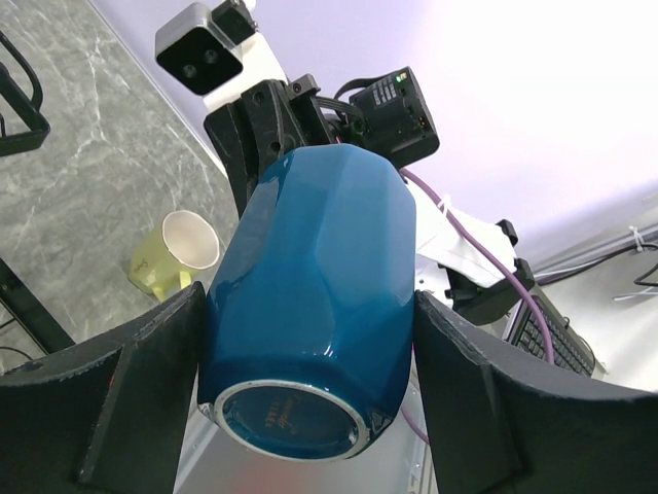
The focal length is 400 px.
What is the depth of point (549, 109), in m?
0.65
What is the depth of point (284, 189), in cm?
14.8
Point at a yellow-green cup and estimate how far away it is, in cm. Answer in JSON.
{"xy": [154, 273], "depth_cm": 50.2}
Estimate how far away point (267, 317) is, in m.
0.11
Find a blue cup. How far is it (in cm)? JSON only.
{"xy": [306, 362], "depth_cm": 10.3}
